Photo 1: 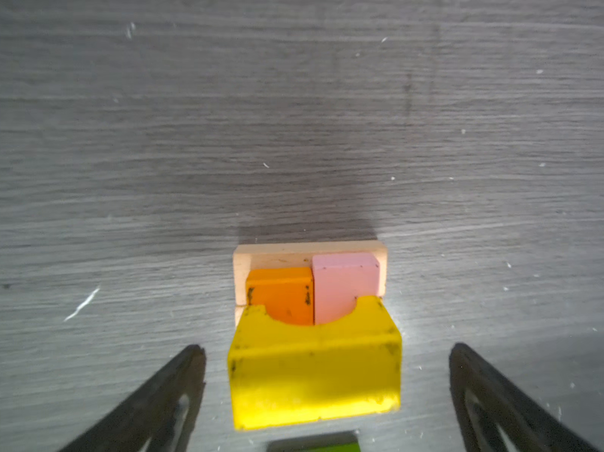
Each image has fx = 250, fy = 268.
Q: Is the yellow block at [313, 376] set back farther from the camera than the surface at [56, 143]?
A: No
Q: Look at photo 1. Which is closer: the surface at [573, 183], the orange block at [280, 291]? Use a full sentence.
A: Of the surface at [573, 183] and the orange block at [280, 291], the camera is closer to the orange block at [280, 291].
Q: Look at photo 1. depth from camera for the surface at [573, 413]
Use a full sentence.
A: By my estimate, the surface at [573, 413] is 17 cm from the camera.
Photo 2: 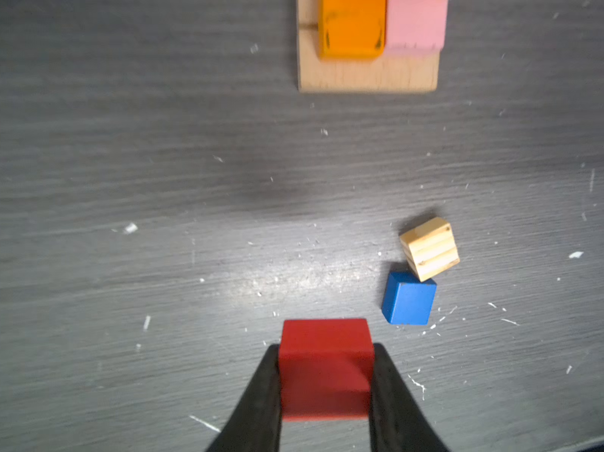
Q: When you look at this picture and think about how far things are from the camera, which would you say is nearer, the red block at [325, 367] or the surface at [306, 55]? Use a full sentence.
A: Looking at the red block at [325, 367] and the surface at [306, 55], the camera sits closer to the red block at [325, 367].
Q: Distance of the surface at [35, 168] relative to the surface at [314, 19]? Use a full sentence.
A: The segment joining the surface at [314, 19] and the surface at [35, 168] has a length of 16 cm.
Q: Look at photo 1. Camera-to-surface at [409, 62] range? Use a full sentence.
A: Along the camera's viewing axis, the surface at [409, 62] is 12 cm out.
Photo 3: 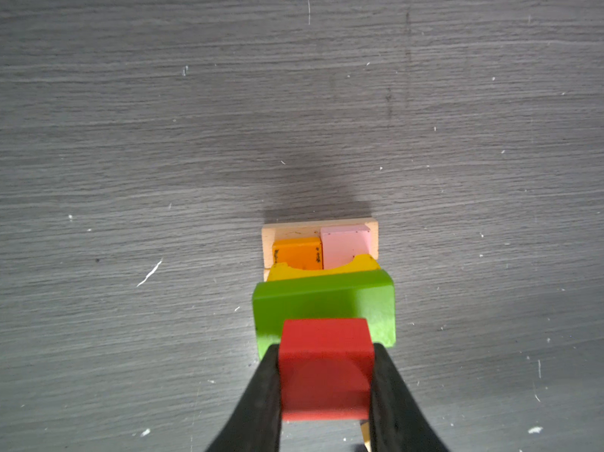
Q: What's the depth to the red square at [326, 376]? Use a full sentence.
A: The estimated depth of the red square at [326, 376] from the camera is 8 cm.
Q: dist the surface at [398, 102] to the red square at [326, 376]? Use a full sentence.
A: The red square at [326, 376] lies at a distance from the surface at [398, 102] of about 16 cm.
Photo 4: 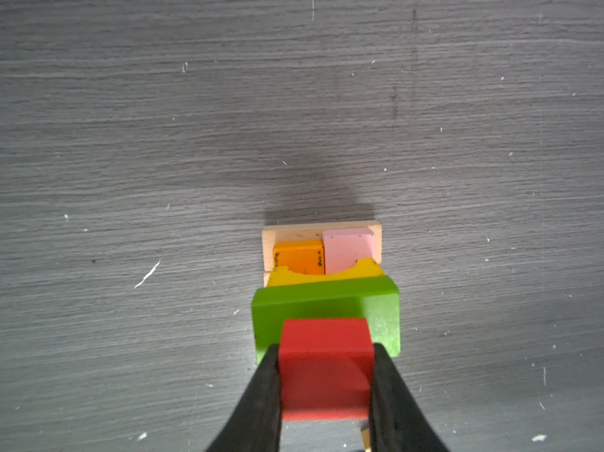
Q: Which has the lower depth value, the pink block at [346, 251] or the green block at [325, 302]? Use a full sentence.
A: Between the pink block at [346, 251] and the green block at [325, 302], the one more in the foreground is the green block.
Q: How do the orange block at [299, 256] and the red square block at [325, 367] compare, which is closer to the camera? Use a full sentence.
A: The nearer to the camera, of the orange block at [299, 256] and the red square block at [325, 367], is the red square block.
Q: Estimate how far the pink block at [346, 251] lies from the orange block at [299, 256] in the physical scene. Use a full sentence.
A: The distance of the orange block at [299, 256] from the pink block at [346, 251] is about 3 cm.
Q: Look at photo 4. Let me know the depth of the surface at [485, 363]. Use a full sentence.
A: Along the camera's viewing axis, the surface at [485, 363] is 19 cm out.
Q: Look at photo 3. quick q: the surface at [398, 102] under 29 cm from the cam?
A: Yes
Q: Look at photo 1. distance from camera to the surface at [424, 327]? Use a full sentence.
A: The depth of the surface at [424, 327] is 15 cm.
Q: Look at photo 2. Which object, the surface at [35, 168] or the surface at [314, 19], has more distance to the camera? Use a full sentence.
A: Checking the surface at [35, 168] against the surface at [314, 19], the farther from the camera turns out to be the surface at [35, 168].
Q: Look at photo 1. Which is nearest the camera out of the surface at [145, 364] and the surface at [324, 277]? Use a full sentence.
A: Measured from the camera, the closer of the surface at [145, 364] and the surface at [324, 277] is the surface at [324, 277].
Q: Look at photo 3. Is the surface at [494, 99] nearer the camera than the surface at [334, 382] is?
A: No
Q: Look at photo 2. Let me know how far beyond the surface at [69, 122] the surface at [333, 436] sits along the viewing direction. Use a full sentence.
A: How much farther the surface at [333, 436] is than the surface at [69, 122] from the camera: 8 cm.
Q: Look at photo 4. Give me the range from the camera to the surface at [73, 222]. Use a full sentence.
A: The distance between the camera and the surface at [73, 222] comes out to 17 cm.
